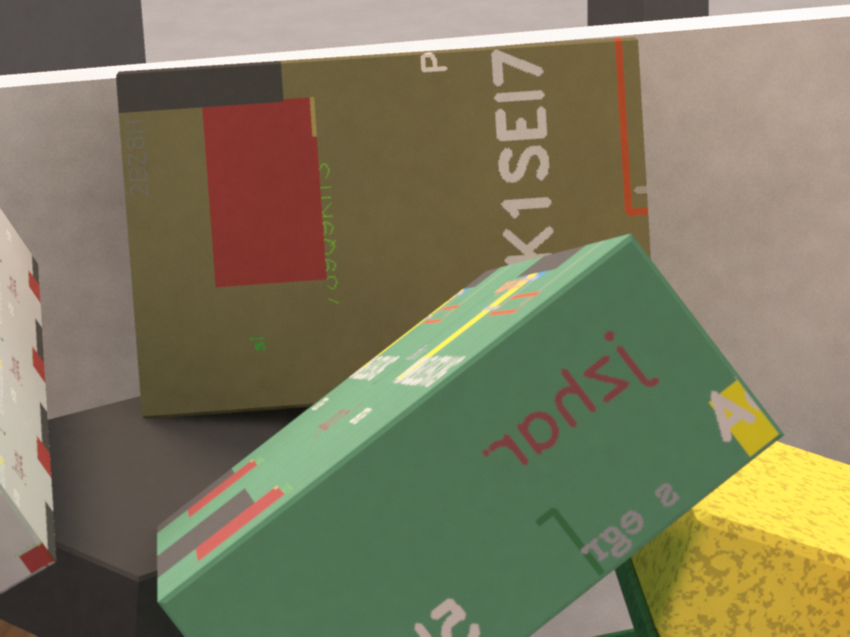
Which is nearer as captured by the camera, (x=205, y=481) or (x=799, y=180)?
(x=205, y=481)

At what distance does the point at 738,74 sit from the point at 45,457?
273mm

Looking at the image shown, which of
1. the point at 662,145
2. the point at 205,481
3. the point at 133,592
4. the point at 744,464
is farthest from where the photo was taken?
the point at 662,145

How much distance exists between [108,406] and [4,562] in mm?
156

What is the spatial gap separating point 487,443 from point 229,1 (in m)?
3.637

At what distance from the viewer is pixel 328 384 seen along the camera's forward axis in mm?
650

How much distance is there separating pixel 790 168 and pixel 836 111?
0.020 m

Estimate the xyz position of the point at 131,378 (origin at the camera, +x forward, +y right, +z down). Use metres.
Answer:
(0.748, -0.082, 0.017)

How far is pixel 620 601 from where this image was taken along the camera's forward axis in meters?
0.781

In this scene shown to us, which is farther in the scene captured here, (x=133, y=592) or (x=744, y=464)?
(x=133, y=592)

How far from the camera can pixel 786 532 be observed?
524 mm

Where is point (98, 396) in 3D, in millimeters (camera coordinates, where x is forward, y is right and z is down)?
(749, -91, 22)

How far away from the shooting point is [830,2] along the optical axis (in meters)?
3.883

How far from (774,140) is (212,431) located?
19.9cm

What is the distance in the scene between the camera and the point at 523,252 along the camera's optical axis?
0.651 metres

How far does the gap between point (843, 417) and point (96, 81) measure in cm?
24.3

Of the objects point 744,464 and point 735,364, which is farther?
point 735,364

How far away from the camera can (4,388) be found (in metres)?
0.545

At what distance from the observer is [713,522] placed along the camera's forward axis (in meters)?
0.517

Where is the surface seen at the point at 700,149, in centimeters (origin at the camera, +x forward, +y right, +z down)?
(74.8, 7.7, -4.7)

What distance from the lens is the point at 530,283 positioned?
46.0cm

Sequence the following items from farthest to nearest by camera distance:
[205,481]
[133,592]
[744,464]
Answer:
[205,481], [133,592], [744,464]

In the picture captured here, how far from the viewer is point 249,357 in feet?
2.127
